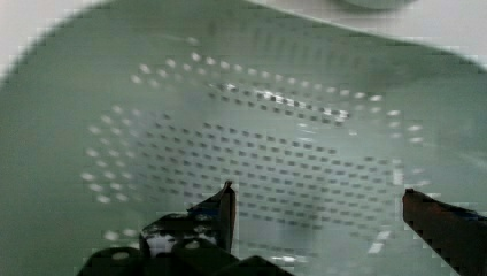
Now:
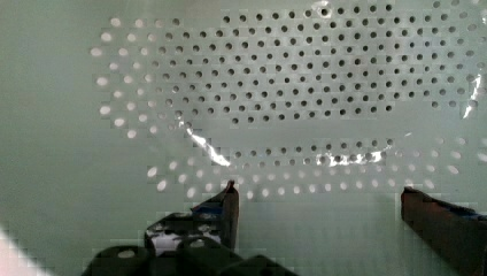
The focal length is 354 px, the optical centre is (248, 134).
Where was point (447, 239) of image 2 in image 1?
on the gripper
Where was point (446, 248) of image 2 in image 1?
on the gripper
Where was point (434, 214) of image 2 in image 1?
on the gripper
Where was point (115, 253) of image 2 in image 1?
on the gripper
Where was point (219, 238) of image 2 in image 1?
on the gripper
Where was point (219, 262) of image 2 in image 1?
on the gripper
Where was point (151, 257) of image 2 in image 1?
on the gripper
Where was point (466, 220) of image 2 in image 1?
on the gripper
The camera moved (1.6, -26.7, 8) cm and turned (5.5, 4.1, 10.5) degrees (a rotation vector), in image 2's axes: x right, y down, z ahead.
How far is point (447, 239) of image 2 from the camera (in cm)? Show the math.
Match in image 1: it moves with the camera, so can't triangulate
Depth ≈ 13.4 cm
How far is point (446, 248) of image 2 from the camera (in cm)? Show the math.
Match in image 1: it moves with the camera, so can't triangulate
Depth ≈ 13.5 cm
